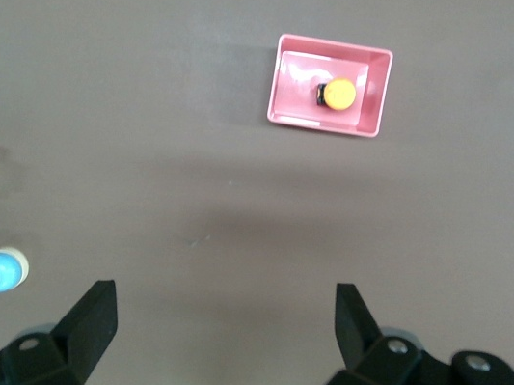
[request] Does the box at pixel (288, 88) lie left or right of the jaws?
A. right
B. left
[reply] A
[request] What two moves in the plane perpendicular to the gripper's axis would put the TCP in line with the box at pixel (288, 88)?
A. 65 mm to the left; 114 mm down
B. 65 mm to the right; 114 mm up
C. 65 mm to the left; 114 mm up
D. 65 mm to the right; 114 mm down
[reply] B
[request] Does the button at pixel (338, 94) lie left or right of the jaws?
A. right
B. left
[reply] A
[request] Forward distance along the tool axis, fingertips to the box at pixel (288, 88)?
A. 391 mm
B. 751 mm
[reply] A
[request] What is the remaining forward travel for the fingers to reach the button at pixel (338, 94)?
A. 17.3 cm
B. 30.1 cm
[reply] B
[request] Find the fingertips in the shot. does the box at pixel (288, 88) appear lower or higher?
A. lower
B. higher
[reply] B
